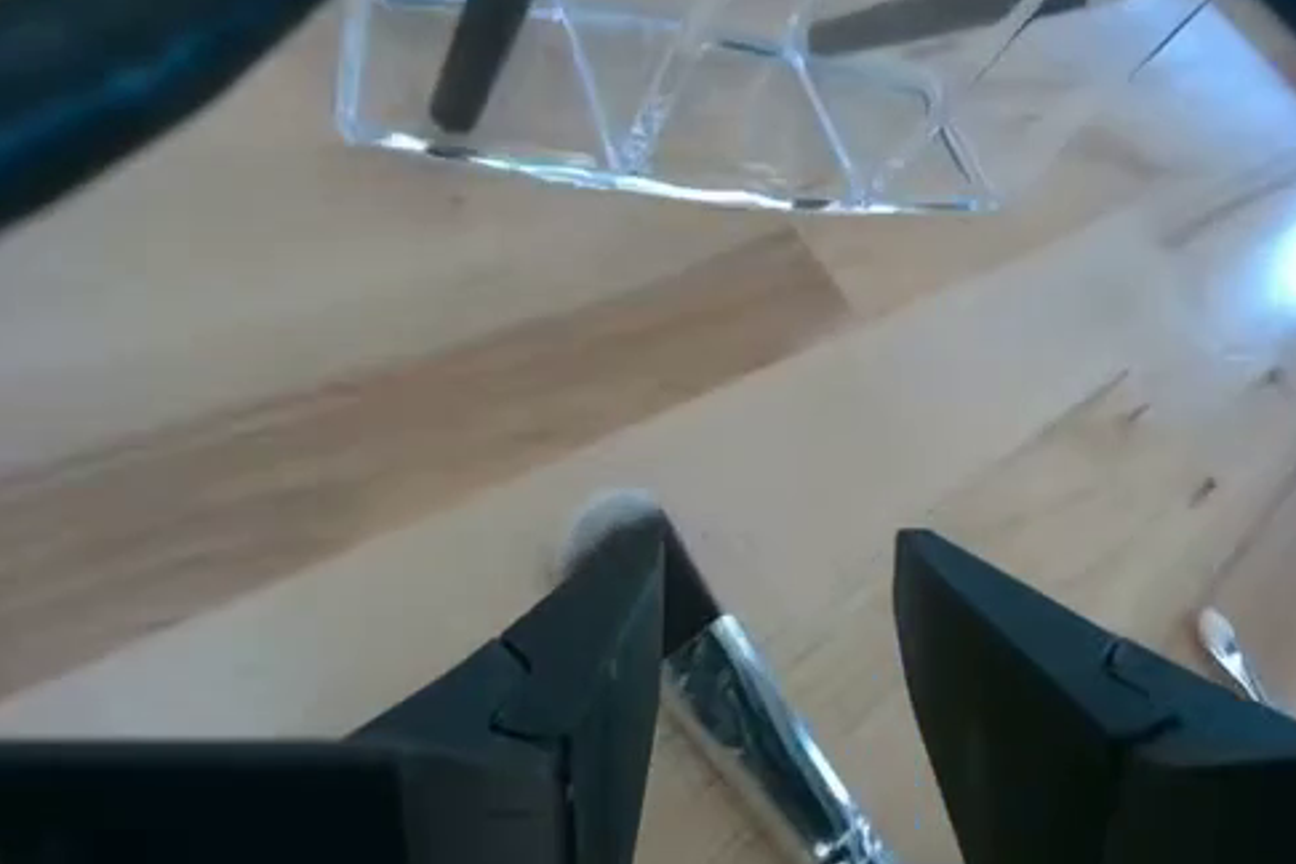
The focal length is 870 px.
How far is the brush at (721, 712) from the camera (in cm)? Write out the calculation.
Physical span ≈ 1.7 cm
Endpoints: (688, 735), (772, 678)
Apparent span = √((772 − 688)² + (735 − 678)²) = 102 px
Distance = focal length × physical span ÷ apparent span = 870 × 1.7 ÷ 102 = 14.5 cm
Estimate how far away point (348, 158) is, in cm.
16.5
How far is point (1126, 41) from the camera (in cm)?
37.4
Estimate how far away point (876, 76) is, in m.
0.265
